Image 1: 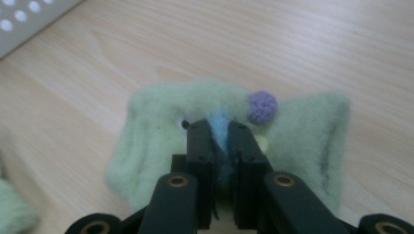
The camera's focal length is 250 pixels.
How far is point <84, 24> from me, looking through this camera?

23.9 centimetres

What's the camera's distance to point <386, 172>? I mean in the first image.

14.8 centimetres

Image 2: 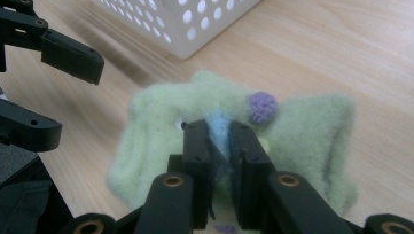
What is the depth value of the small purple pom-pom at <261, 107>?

12.6 centimetres

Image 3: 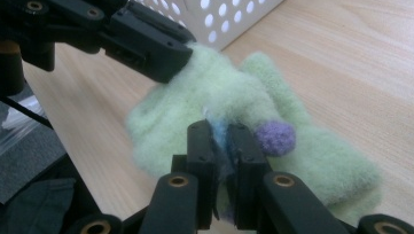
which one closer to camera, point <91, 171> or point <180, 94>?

Point <180, 94>

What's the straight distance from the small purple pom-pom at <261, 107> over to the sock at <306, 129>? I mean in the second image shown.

2.3 centimetres

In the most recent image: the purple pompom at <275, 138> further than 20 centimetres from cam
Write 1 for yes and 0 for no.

0

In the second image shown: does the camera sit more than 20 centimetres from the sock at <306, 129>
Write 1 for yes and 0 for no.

0

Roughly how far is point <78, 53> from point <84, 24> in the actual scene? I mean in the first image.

4.0 centimetres

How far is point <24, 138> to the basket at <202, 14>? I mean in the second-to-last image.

14.9 centimetres

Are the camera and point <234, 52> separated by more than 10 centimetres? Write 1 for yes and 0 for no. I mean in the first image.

1

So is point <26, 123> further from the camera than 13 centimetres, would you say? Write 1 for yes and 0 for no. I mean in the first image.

1

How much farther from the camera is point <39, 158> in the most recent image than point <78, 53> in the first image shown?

81.4 centimetres

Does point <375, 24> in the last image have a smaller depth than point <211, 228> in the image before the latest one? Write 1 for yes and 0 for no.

0

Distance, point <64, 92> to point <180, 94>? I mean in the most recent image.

20.0 centimetres

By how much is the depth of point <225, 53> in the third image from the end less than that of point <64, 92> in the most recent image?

5.0 centimetres

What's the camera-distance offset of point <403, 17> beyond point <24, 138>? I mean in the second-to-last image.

8.2 centimetres

